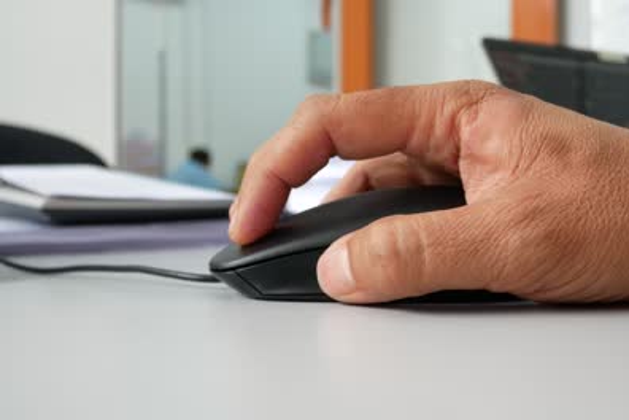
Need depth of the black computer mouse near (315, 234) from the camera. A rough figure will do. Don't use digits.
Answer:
thirty-seven centimetres
